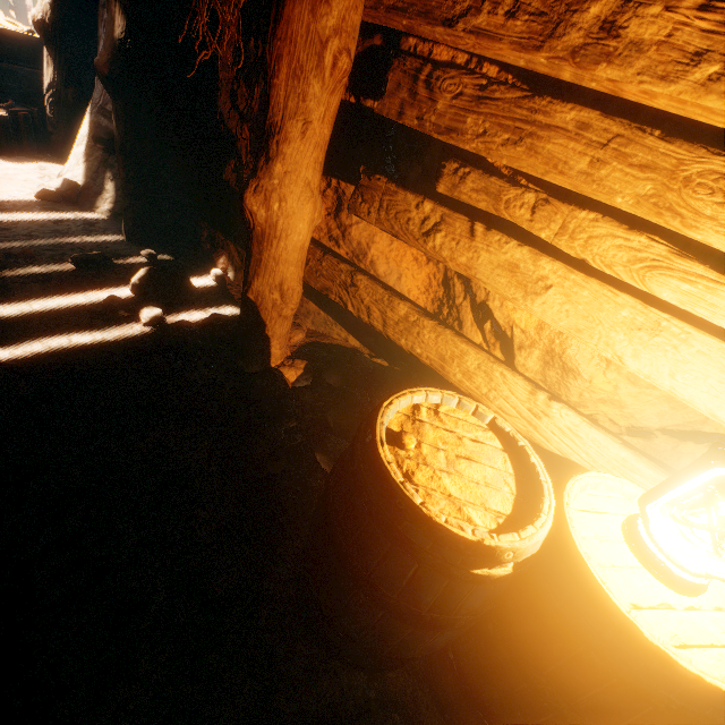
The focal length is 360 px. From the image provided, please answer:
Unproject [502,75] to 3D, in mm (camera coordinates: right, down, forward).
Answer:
(664, -1364, 1722)

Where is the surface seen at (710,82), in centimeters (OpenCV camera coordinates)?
(105, -85, 110)

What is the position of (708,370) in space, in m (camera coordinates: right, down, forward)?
(1.25, 0.03, 1.31)

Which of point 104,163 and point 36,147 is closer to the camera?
point 104,163

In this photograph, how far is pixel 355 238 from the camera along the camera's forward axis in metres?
2.69

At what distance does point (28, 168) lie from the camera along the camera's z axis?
3.74 m

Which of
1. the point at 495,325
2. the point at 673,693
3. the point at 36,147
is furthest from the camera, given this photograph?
the point at 36,147

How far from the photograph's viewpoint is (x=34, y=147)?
4.05 meters

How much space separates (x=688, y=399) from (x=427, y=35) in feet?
5.99

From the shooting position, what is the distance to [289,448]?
2.19 meters

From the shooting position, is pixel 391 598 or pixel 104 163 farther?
pixel 104 163

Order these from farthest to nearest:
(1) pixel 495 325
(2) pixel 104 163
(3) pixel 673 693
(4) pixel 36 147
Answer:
(4) pixel 36 147
(2) pixel 104 163
(1) pixel 495 325
(3) pixel 673 693

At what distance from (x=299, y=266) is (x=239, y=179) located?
1.43m

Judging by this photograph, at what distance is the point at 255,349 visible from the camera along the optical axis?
8.21ft

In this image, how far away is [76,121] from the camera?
13.2 feet

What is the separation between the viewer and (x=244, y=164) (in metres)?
3.00

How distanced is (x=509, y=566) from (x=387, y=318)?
1.40 m

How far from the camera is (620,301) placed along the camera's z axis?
4.61 ft

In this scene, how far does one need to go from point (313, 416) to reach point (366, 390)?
1.40 feet

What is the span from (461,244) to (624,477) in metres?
1.26

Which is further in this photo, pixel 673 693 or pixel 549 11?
pixel 549 11

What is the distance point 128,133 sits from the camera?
289cm

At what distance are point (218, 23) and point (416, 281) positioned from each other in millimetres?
2354
